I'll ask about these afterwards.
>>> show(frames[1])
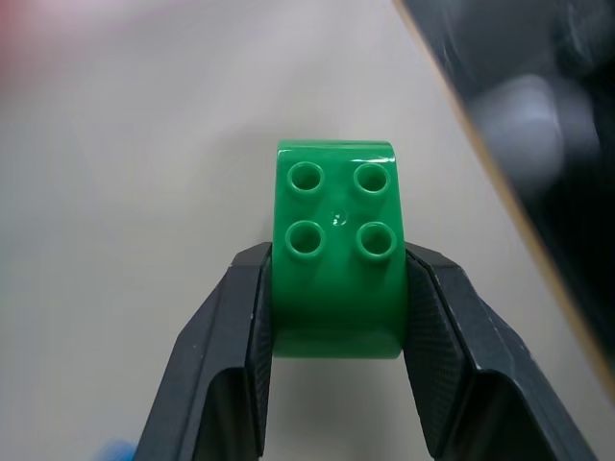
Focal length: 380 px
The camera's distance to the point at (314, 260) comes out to 8 cm.
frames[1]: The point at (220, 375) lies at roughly 6 cm from the camera.
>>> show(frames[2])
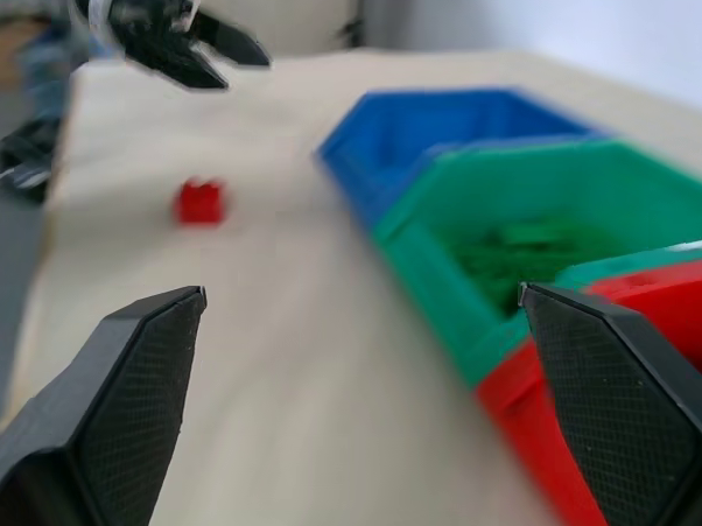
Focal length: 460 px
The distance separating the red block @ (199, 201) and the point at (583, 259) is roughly 25 cm.
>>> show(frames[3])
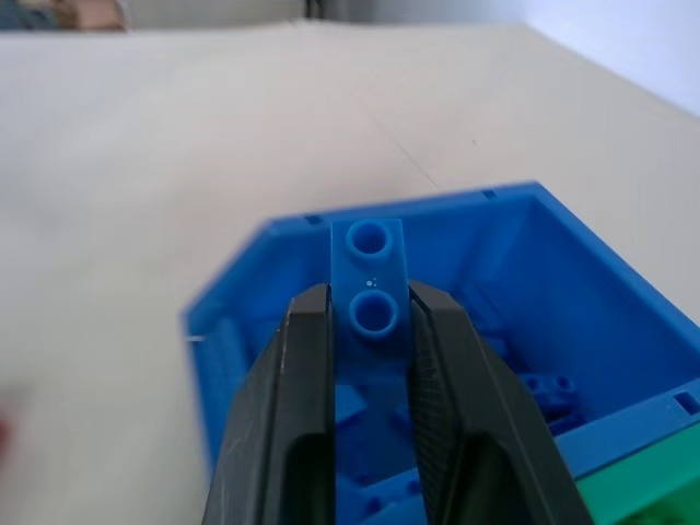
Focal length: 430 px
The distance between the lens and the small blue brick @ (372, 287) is 9 cm.
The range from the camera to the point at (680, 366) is 15 cm.
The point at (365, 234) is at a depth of 9 cm.
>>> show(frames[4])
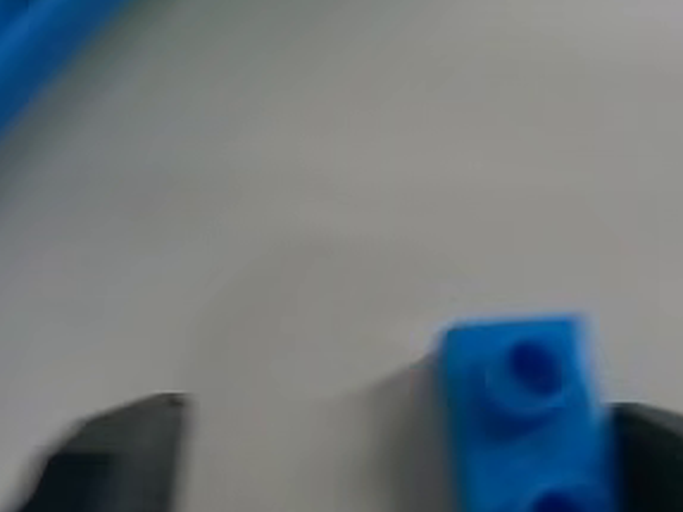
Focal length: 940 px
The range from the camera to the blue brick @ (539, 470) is 9 cm.
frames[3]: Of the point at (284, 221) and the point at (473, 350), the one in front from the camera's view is the point at (473, 350).
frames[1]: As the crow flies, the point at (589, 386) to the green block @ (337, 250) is 9 cm.
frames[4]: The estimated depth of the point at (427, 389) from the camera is 11 cm.
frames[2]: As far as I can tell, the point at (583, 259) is 28 cm from the camera.
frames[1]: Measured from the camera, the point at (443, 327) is 6 cm away.
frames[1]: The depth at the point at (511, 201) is 14 cm.
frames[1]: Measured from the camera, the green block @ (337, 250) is 8 cm away.
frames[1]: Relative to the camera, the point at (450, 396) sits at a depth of 6 cm.
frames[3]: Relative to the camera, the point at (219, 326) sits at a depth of 16 cm.
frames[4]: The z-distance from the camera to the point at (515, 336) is 10 cm.
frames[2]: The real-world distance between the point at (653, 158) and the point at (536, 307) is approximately 24 cm.
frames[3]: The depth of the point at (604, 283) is 17 cm.
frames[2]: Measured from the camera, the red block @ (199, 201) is 32 cm away.
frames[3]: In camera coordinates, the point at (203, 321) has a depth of 16 cm.
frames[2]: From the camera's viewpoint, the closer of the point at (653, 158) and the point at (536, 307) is the point at (536, 307).
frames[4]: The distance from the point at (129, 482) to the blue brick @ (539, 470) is 4 cm.
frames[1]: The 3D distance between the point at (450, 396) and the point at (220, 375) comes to 4 cm.
